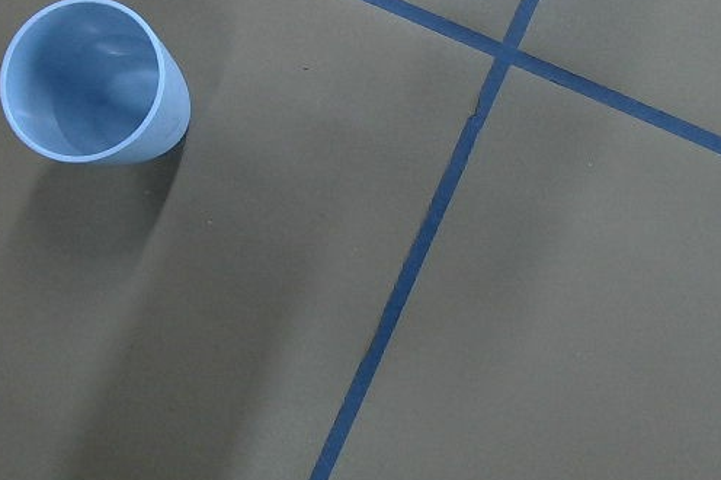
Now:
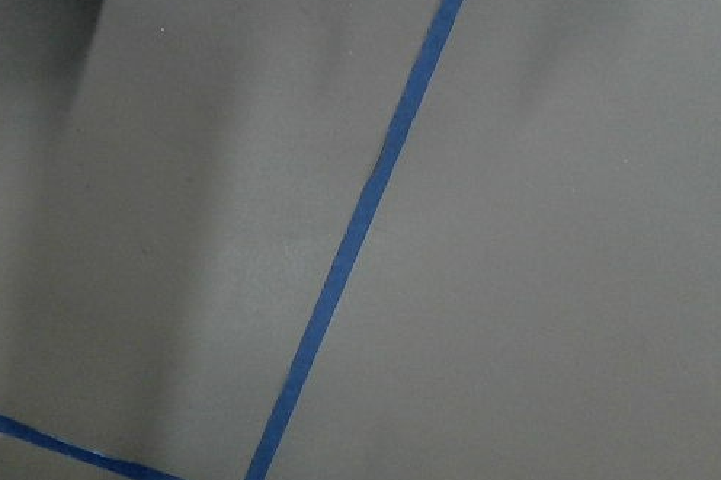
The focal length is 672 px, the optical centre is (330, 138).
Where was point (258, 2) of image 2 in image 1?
[285, 206]
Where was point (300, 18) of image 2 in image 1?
[317, 220]
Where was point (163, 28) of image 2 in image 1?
[210, 221]
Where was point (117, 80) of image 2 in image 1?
[168, 260]
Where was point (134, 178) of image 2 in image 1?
[171, 342]
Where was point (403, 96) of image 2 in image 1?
[395, 287]
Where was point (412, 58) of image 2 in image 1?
[403, 257]
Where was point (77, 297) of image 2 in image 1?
[108, 447]
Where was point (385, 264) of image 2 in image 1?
[376, 434]
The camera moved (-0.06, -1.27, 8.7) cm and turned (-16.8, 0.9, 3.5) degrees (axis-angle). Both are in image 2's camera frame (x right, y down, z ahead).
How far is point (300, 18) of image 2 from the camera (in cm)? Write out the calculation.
Same point in image 1: (317, 220)
Lens distortion: small
With the camera's turn undone = (317, 220) rotated by (16.8, -0.9, -3.5) degrees = (305, 23)
Disparity in x = 305 - 300 = 5 px, too small to triangulate
Depth by eye ≈ 31.7 cm
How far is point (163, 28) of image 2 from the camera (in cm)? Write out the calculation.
Same point in image 1: (210, 221)
Lens distortion: small
With the camera's turn undone = (210, 221) rotated by (16.8, -0.9, -3.5) degrees = (198, 30)
Disparity in x = 198 - 163 = 35 px
Pixels from centre = 198 - 330 = -132 px
Depth = (focal length × move right - pixels from centre × move ahead) / disparity = (672 × (-0.06) - (-132) × 8.7) / 35 = (-40.32 - (-1148.4)) / 35 = 1108.08 / 35 = 31.7 cm
